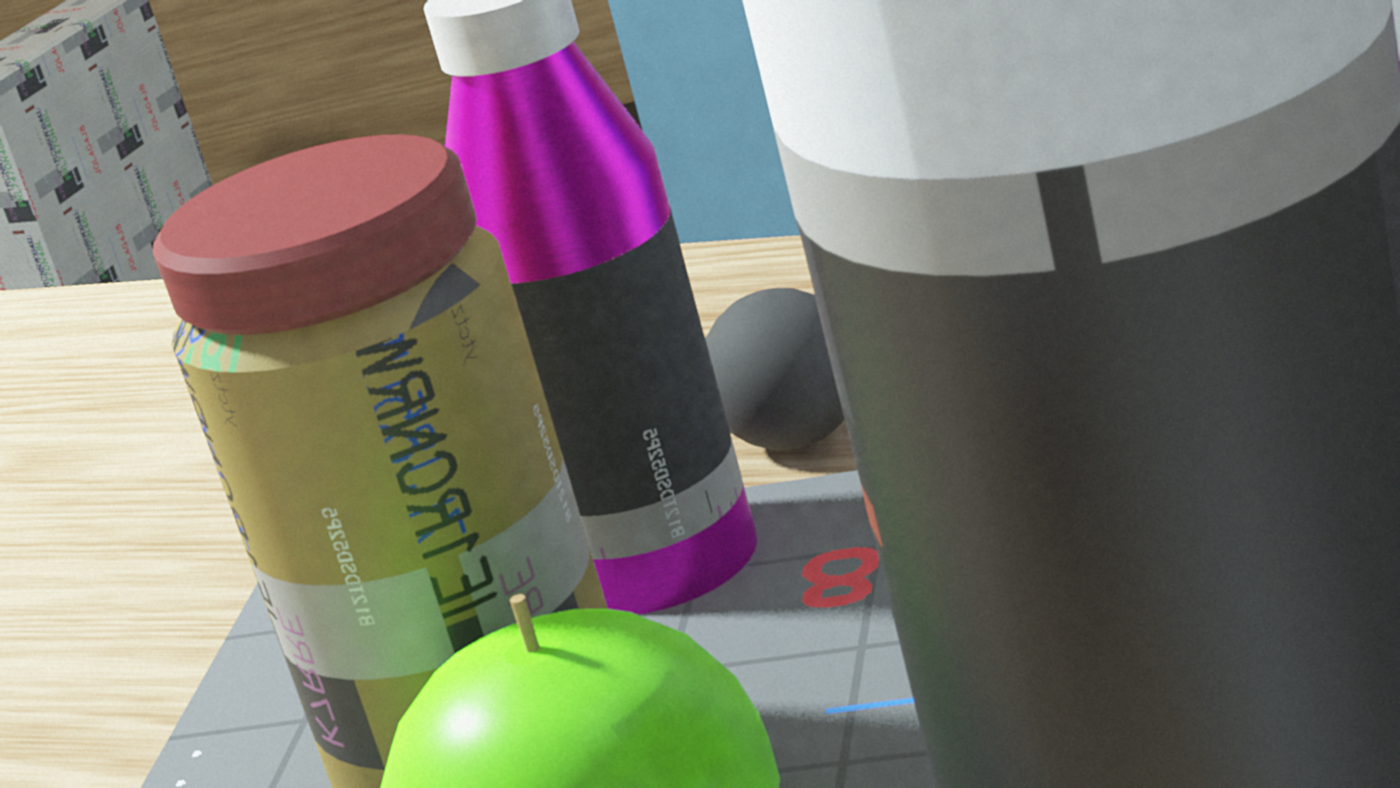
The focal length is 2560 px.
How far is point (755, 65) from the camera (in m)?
2.366
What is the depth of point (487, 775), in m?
0.419
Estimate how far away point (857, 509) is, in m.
0.590
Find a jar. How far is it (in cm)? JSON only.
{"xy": [371, 424], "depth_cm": 45.1}
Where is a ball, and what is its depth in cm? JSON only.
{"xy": [775, 370], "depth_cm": 60.6}
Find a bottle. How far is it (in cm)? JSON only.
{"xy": [598, 299], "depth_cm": 53.9}
